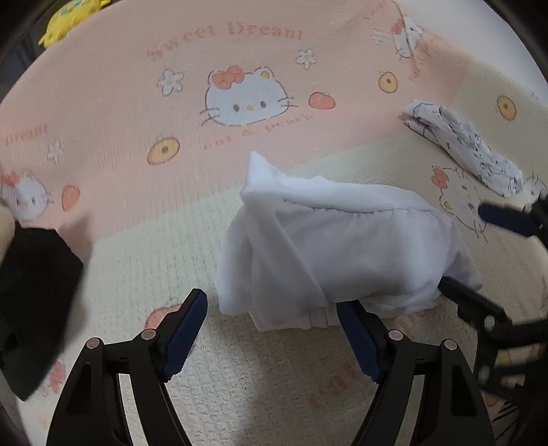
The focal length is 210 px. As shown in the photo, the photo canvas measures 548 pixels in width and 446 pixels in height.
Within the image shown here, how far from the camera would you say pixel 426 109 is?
0.283 m

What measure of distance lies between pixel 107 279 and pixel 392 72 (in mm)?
729

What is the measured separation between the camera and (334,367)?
117mm

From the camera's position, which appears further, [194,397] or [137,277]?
[137,277]

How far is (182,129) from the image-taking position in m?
0.342

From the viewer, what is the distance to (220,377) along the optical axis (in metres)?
0.120

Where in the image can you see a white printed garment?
(466, 148)

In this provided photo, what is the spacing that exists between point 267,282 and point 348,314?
44 millimetres

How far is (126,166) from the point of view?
0.324 meters

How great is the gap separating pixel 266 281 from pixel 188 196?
0.194 m

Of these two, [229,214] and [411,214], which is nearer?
[411,214]

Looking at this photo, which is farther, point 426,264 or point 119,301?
point 119,301

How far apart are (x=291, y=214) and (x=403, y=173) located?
8.80 inches

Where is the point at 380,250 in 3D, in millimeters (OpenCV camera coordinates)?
(51, 9, 89)

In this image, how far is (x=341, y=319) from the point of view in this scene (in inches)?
3.91

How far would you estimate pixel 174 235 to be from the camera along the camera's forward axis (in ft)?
0.688

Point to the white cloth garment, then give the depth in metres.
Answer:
(343, 247), 0.092 metres

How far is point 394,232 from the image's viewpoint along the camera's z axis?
9.0cm

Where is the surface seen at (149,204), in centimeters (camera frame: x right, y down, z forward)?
(-16.8, -3.6, 25.1)

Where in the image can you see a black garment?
[33,302]
